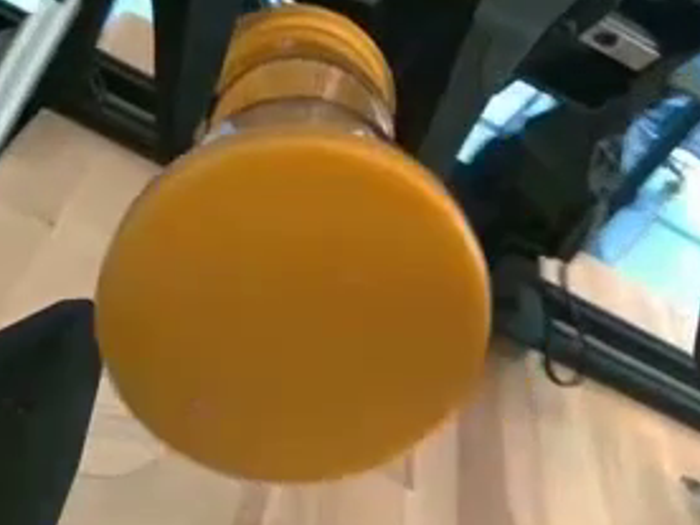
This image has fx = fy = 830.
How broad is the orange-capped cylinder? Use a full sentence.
A gripper closing on the orange-capped cylinder needs an opening of about 0.039 meters.
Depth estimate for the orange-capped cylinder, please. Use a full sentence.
Seen from the camera, the orange-capped cylinder lies at a depth of 0.085 meters.
